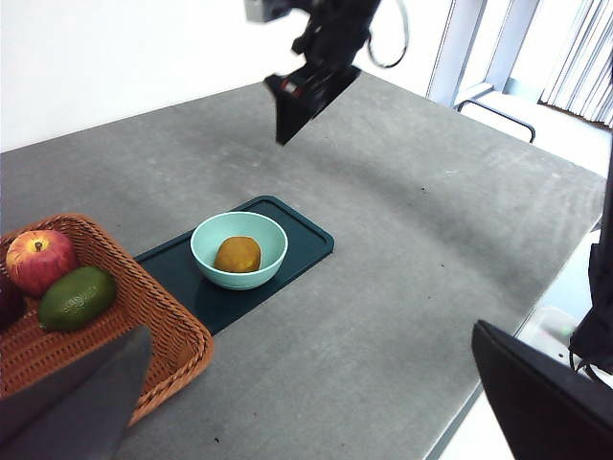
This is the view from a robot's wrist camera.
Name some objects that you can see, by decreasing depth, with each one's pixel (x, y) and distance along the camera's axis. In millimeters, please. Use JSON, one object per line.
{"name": "dark green tray", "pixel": [171, 264], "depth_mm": 587}
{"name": "light green bowl", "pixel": [205, 241], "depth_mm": 583}
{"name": "brown round fruit", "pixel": [236, 254], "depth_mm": 545}
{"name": "red apple", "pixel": [35, 260], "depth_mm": 465}
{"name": "dark purple fruit", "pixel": [11, 301], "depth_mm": 460}
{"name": "green avocado", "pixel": [79, 296], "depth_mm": 458}
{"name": "brown wicker basket", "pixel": [183, 347], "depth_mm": 446}

